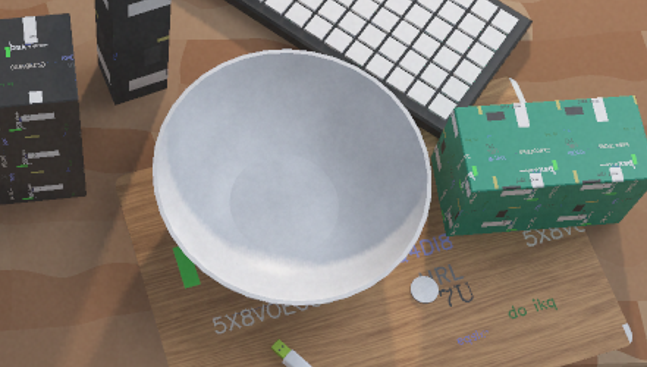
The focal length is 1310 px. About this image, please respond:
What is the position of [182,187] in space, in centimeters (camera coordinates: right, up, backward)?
(-10.2, -0.3, -94.3)

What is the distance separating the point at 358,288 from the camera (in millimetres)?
890

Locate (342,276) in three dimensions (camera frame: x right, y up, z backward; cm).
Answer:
(1.3, -6.6, -93.3)

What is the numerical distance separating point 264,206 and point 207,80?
0.338ft

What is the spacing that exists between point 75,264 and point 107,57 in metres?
0.152

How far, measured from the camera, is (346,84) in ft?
3.181

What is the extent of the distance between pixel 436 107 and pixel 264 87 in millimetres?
133

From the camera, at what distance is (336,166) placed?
987mm

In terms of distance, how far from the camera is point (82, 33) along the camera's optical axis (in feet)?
3.321

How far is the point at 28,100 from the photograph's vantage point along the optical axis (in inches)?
31.99

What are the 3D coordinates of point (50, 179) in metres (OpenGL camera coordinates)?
(-0.194, 0.002, -0.920)

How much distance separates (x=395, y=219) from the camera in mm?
948

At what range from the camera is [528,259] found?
0.983 m

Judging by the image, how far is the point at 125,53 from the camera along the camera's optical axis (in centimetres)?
92.4

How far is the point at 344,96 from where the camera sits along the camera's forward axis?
0.976 meters
